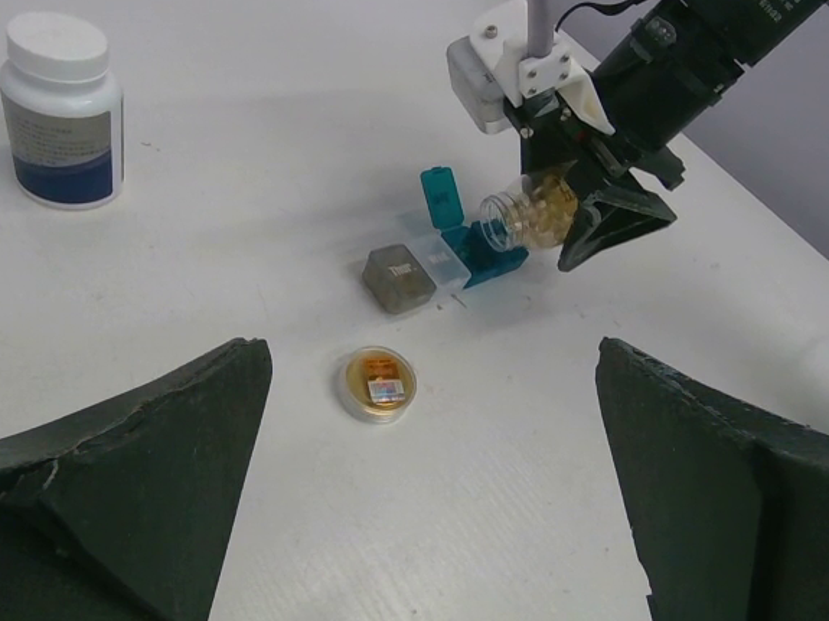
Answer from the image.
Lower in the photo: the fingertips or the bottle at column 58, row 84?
The fingertips.
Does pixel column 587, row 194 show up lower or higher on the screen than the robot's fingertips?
Higher.
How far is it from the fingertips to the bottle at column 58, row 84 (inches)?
Roughly 8.7in.
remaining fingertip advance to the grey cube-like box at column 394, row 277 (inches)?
Roughly 5.1in.
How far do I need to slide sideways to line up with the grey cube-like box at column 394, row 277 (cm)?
2.2cm left.
